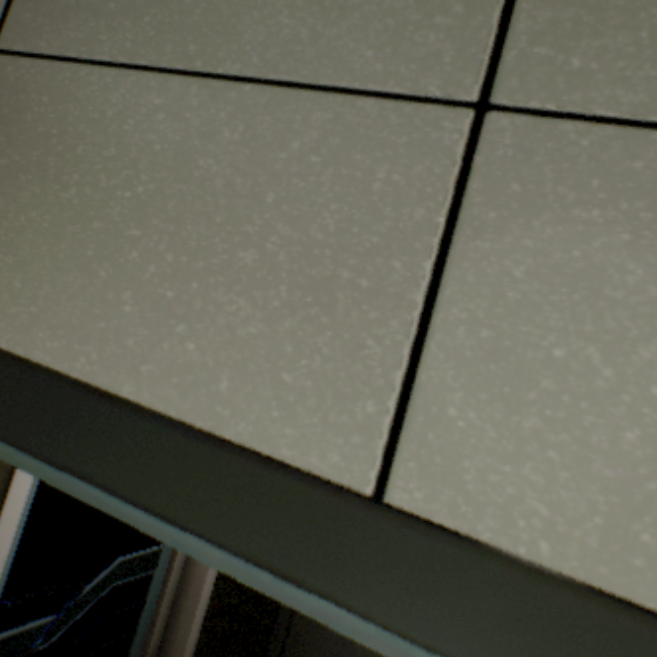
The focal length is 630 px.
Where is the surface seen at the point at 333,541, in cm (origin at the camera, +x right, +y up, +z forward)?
(1, -20, 64)

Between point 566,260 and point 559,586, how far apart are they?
277 millimetres

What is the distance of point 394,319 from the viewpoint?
642 millimetres

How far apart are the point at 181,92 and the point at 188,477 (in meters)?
0.47

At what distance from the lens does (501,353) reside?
0.58 metres

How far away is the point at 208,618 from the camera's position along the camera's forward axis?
3.71 meters

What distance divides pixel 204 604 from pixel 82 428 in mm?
3075

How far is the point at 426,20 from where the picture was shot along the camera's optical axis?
66cm

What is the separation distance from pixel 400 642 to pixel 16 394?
56 cm

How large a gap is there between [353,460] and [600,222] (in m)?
0.33

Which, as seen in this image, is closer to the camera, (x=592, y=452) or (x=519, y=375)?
(x=592, y=452)

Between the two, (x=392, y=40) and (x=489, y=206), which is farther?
(x=392, y=40)

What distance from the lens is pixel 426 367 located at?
2.04 feet

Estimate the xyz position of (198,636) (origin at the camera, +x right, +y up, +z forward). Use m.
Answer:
(-0.62, -1.53, 3.64)

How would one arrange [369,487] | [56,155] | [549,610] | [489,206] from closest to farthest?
[549,610], [489,206], [369,487], [56,155]

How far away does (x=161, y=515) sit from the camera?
745 mm

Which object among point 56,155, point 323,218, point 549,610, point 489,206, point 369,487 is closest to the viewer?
point 549,610

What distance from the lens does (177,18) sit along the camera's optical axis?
2.76 feet

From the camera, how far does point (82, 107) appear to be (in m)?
0.91

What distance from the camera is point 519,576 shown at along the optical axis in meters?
0.55

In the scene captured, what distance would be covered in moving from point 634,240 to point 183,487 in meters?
0.53

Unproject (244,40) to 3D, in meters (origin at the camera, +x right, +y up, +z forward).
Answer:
(-0.10, 0.36, 0.78)

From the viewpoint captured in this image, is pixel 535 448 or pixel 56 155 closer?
pixel 535 448
